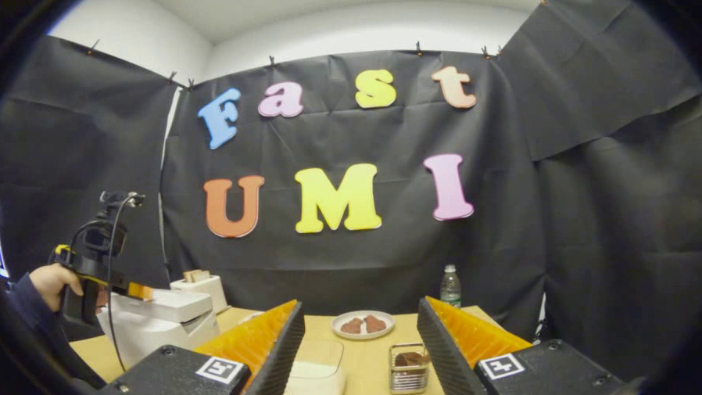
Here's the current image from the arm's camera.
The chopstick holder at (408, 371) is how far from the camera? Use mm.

Depth: 327 millimeters.

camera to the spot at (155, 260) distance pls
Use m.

Roughly 0.880 meters.

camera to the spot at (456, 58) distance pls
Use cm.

It's roughly 115.9 centimeters from the lens.

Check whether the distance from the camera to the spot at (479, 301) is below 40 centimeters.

Nope.

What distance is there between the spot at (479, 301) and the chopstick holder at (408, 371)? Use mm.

~709 millimeters

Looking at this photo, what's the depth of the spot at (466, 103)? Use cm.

Around 107.2 centimeters.

